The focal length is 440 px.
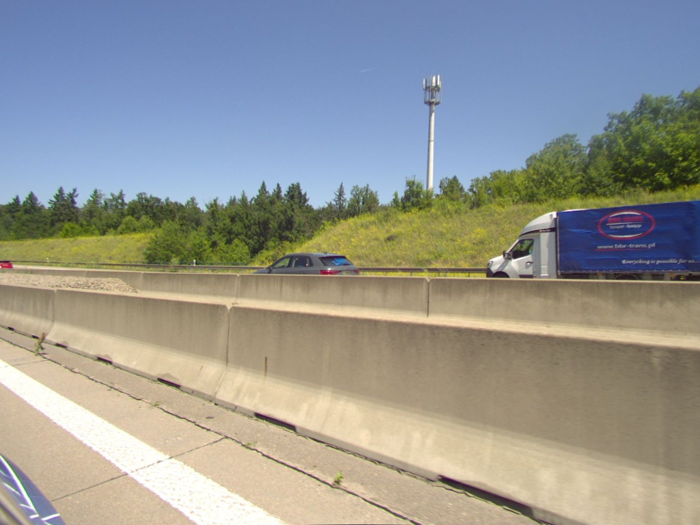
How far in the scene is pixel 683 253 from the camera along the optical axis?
13.1m

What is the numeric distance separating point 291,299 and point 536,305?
220 inches

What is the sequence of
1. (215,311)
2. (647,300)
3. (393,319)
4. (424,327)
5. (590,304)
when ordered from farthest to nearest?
(215,311) → (393,319) → (424,327) → (590,304) → (647,300)

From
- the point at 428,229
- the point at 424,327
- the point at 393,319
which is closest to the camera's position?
the point at 424,327

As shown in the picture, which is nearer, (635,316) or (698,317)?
(698,317)

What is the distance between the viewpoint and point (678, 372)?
2.12 m

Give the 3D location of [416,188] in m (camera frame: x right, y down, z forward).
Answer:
(6.59, -7.09, 42.97)

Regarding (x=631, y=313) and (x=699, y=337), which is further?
(x=631, y=313)

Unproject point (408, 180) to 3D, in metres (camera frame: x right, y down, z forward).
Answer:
(5.78, -7.91, 42.88)

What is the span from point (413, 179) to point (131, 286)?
31.4 m

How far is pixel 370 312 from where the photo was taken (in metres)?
8.55

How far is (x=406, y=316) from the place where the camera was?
797 cm

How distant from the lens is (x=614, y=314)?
18.9ft

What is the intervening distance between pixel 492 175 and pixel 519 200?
143 feet

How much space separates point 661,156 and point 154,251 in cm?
6002

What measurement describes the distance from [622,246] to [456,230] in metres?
20.0

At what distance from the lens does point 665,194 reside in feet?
87.5

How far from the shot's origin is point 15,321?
1033cm

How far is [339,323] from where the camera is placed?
29.2ft

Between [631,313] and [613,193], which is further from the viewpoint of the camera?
[613,193]

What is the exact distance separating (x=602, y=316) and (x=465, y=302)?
203cm

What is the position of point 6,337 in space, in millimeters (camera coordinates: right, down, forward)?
(-7563, 1615, 9851)

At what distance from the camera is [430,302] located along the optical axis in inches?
306
